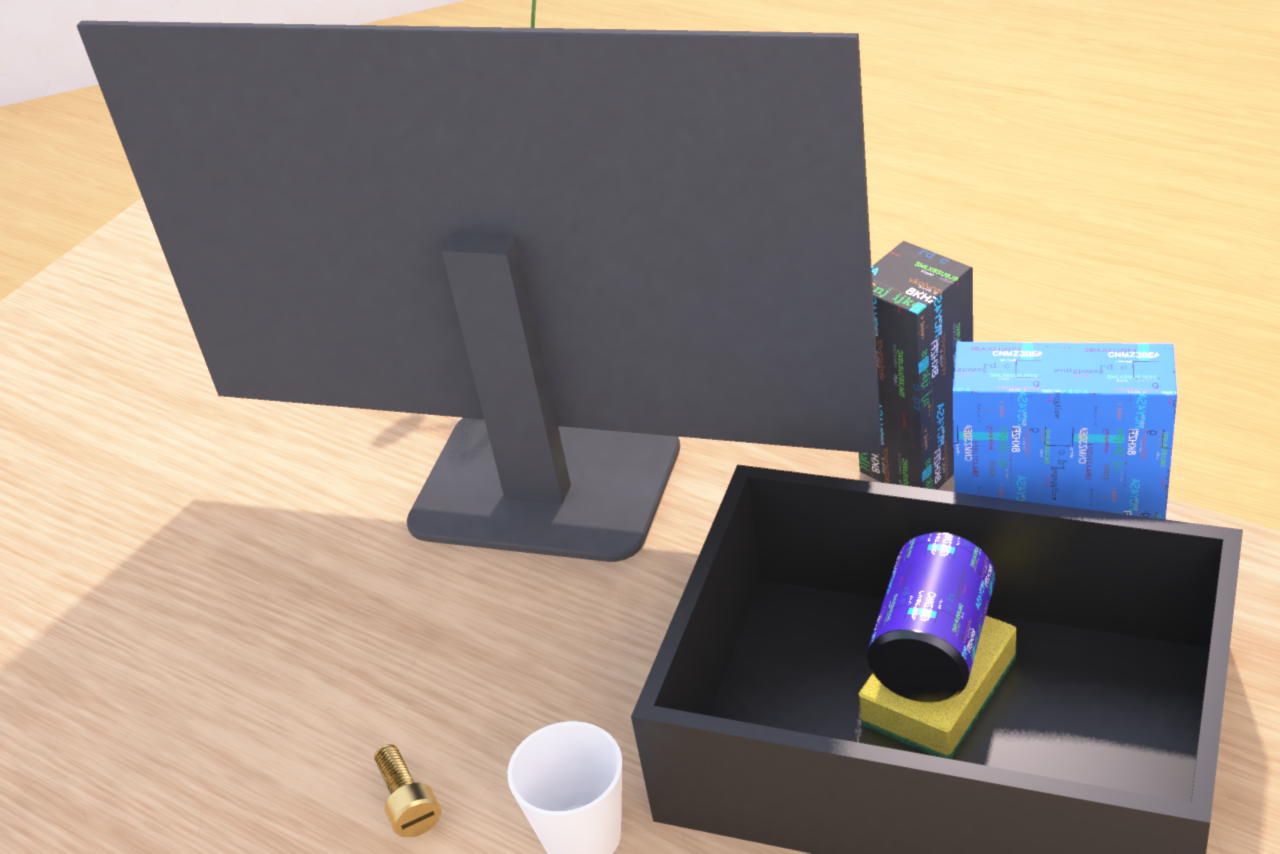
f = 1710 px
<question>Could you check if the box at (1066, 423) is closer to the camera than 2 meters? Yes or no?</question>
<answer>yes</answer>
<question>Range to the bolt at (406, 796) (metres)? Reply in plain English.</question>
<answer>The depth is 1.25 meters.</answer>
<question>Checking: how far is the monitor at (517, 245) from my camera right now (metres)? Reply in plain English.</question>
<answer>It's roughly 1.35 meters from the lens.</answer>
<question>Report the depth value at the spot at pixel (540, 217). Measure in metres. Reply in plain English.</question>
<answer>Depth: 1.33 meters.</answer>
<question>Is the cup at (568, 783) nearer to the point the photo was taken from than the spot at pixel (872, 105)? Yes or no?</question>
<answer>yes</answer>
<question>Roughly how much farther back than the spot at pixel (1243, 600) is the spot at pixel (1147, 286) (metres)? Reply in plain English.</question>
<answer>Around 1.32 meters, I think.</answer>
